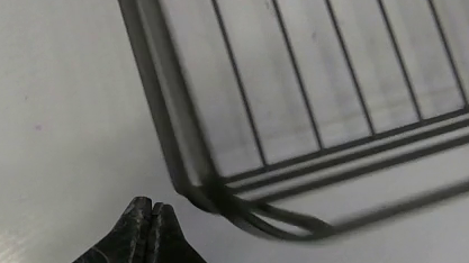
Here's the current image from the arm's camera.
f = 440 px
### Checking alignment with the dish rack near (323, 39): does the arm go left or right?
Right.

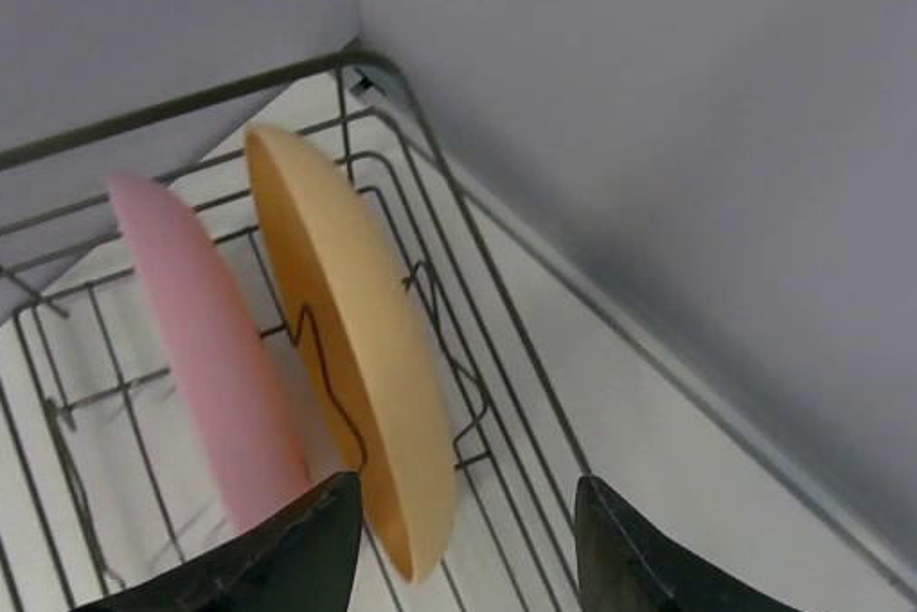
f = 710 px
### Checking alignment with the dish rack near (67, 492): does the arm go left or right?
Left.

